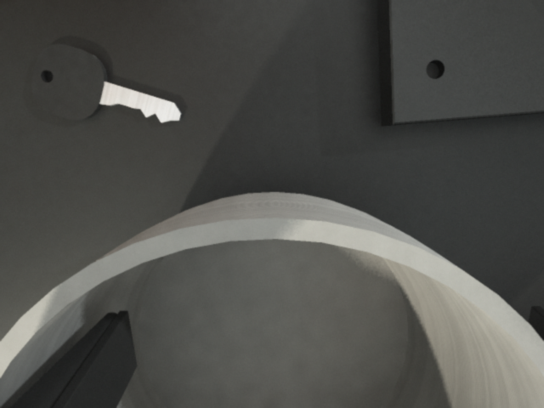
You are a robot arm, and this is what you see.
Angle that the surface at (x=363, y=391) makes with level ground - 0 deg
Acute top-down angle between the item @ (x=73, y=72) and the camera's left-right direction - 17 deg
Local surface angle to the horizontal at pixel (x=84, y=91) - 0 deg
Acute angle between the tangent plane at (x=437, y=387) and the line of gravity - 8 deg
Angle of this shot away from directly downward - 9 deg
